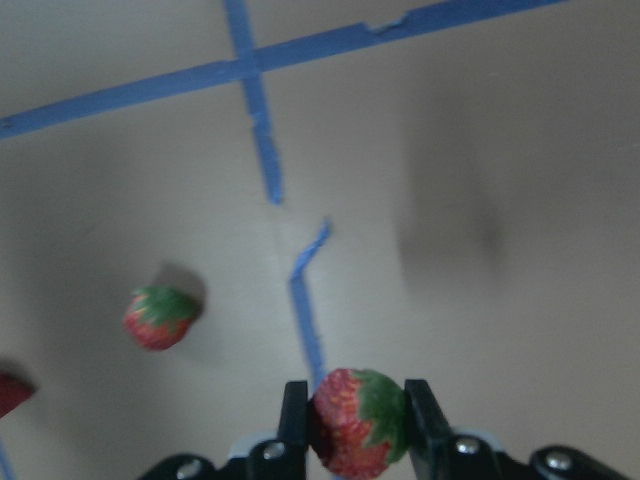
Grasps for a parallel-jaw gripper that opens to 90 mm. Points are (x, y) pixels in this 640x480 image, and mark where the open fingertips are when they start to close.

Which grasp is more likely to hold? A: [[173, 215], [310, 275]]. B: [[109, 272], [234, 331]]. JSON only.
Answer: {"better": "B", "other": "misses"}

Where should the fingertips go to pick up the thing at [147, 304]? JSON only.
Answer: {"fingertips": [[120, 301], [220, 315]]}

